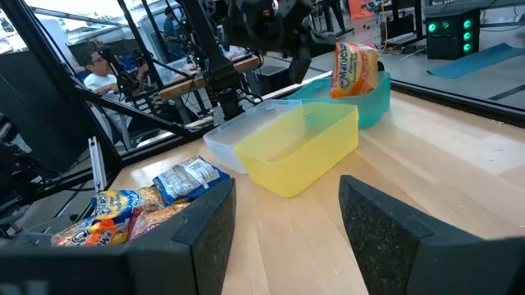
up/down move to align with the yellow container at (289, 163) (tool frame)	down: 9.0 centimeters
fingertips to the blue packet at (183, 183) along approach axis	31.7 centimeters
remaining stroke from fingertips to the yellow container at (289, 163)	23.1 centimeters
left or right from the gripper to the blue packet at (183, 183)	left
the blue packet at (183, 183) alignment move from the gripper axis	left: 14.9 centimeters, then down: 16.8 centimeters
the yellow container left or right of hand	right
